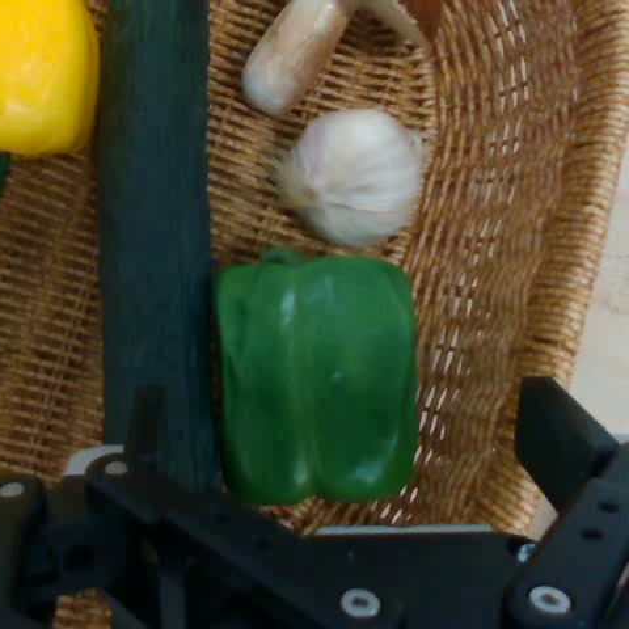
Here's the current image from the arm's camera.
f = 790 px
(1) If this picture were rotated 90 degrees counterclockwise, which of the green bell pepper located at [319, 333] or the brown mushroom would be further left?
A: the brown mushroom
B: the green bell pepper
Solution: A
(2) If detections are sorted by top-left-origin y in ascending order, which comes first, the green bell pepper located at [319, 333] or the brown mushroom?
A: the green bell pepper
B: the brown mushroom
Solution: B
